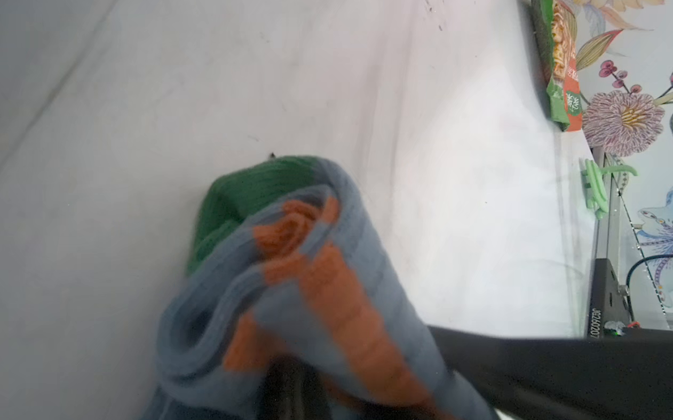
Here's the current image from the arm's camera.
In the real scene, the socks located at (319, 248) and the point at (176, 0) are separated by 86 mm, point to point.
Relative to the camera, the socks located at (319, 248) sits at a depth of 74 mm.
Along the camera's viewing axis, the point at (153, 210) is 90 mm out.
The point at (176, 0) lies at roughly 101 mm from the camera.
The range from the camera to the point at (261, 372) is 78 mm.
